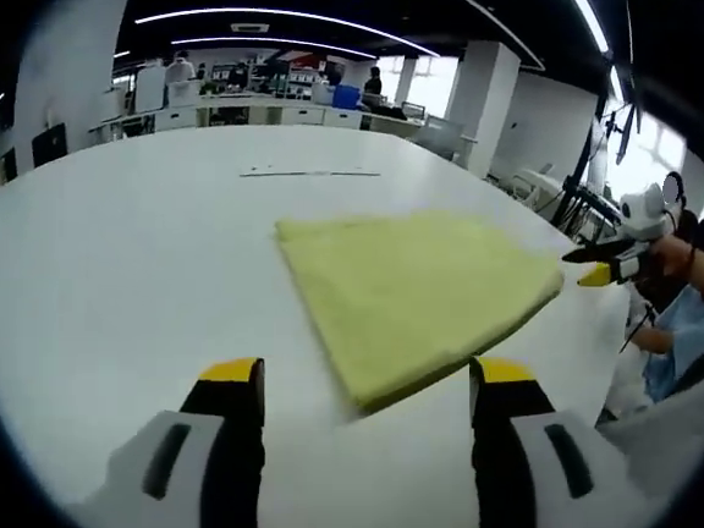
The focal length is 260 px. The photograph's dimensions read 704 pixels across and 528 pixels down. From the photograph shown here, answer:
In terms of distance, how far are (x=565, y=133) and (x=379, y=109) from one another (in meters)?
3.54

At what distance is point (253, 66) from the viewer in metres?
4.12

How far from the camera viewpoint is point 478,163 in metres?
3.93

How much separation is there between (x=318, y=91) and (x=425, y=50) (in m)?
3.96

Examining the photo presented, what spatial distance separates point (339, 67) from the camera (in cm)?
409.6

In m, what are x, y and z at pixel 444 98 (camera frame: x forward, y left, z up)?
(4.347, -1.910, 3.465)

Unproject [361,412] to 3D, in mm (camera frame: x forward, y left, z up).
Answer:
(147, -5, -96)

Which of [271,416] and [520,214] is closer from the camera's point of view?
[271,416]

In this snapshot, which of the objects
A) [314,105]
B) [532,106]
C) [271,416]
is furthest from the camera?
[532,106]

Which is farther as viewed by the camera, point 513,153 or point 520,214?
point 513,153

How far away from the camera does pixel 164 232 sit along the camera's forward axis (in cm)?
24.9

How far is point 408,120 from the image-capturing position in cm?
263.4

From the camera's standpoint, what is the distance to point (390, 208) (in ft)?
1.33

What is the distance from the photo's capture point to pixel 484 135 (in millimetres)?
3589

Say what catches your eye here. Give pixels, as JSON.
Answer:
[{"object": "big white table", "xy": [108, 247]}]

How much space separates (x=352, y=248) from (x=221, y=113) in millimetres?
4922

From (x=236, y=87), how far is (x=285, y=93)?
113.0 centimetres

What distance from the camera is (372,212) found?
0.38m
